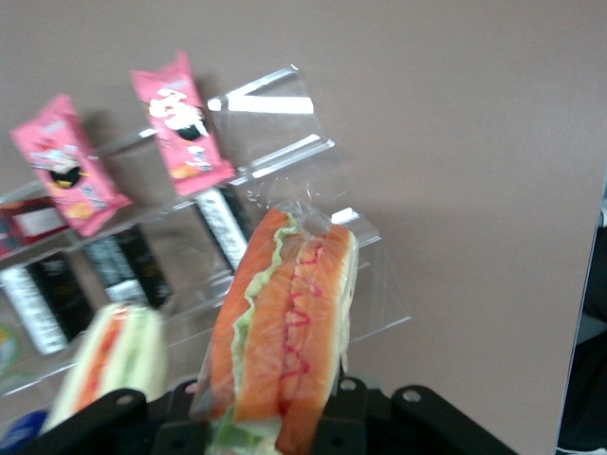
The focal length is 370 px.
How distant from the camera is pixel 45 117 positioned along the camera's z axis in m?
0.330

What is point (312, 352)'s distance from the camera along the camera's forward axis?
11.7 centimetres

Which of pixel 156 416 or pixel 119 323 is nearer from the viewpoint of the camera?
pixel 156 416

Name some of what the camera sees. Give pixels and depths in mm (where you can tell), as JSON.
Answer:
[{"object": "clear rack", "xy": [285, 161]}, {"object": "sandwich", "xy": [285, 322], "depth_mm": 128}]

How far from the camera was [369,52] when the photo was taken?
0.398 metres

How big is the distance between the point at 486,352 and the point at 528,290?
96mm

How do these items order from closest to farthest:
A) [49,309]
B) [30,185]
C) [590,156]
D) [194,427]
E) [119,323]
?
[194,427], [119,323], [49,309], [30,185], [590,156]

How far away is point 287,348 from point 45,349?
0.267 meters

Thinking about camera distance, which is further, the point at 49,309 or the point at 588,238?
the point at 588,238

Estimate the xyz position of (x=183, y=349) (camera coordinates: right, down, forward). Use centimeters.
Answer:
(-15.1, 14.8, 44.3)

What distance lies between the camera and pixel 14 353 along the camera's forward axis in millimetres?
334

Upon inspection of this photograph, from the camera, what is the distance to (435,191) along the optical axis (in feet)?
1.410

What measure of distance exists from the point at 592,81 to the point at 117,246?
52.7 cm

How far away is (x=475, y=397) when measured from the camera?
481mm

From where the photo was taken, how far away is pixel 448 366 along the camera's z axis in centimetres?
47.1

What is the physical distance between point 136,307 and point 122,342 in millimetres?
25

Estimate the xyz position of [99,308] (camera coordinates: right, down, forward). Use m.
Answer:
(-0.205, 0.079, 0.357)

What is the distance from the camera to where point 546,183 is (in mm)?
436
